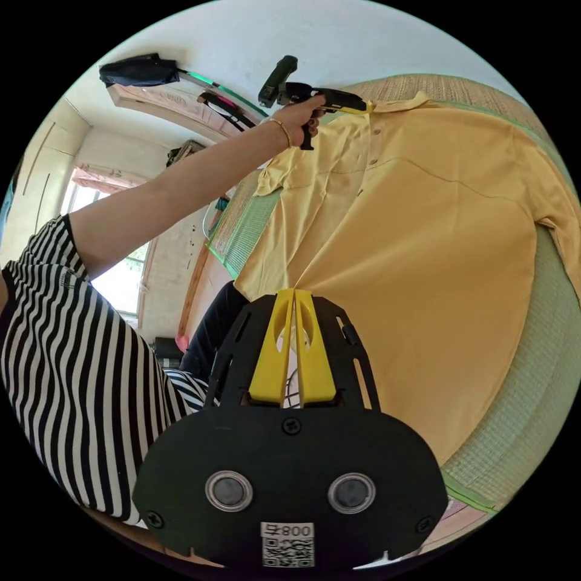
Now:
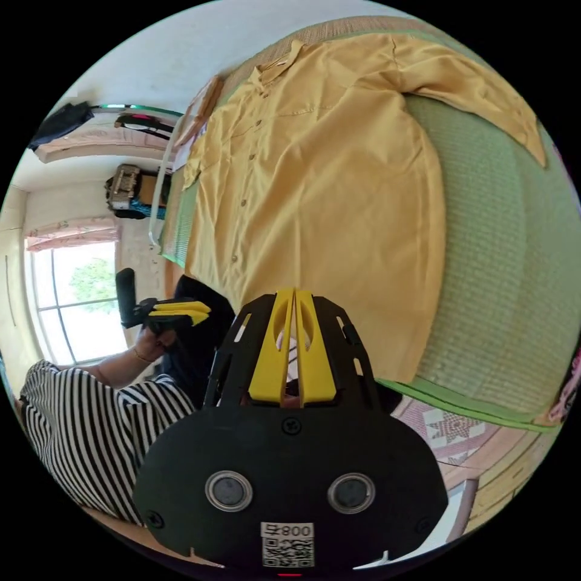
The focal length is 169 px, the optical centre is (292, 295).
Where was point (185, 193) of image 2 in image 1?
[255, 200]
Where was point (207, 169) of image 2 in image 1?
[292, 189]
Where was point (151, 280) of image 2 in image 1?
[182, 259]
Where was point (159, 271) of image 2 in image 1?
[193, 254]
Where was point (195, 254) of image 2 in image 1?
[254, 272]
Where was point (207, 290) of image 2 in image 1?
hidden
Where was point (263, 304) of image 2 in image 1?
on the gripper
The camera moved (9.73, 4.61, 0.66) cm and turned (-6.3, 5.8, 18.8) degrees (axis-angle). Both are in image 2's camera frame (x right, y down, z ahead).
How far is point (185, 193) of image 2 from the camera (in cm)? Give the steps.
Same point in image 1: (255, 200)
Lens distortion: too large to triangulate
Estimated depth ≈ 49.5 cm
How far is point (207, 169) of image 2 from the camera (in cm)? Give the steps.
Same point in image 1: (292, 189)
Lens distortion: too large to triangulate
Estimated depth ≈ 35.1 cm
